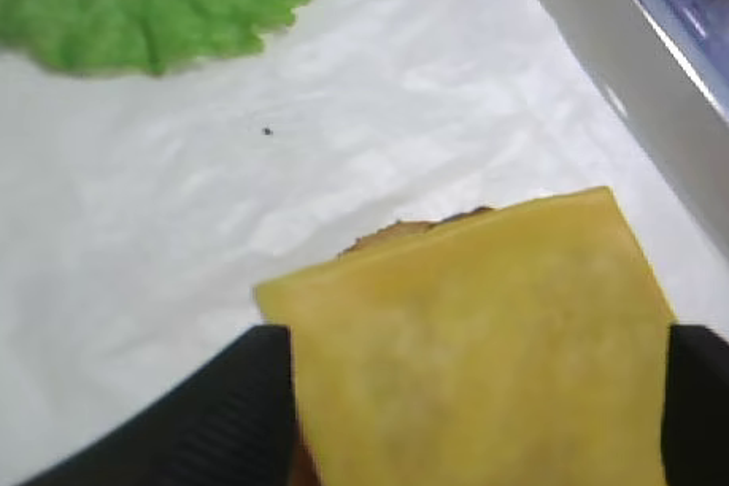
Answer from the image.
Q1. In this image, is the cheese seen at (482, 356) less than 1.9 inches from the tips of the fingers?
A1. yes

